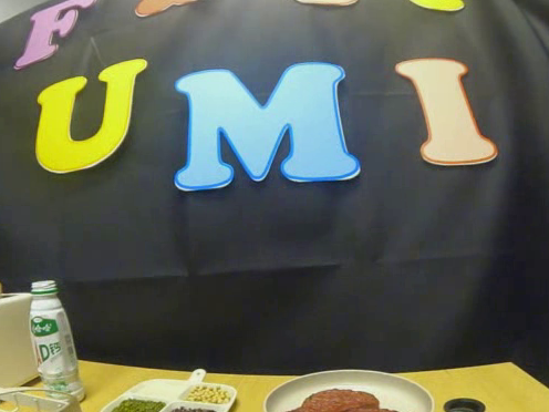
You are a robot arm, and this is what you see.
* **depth of the round beige plate:** 41.2 centimeters
* **Euclidean distance the plastic bottle at 53,340 to point 424,131:** 76.3 centimeters
* **point 392,297 vs point 37,132 farther:** Point 37,132
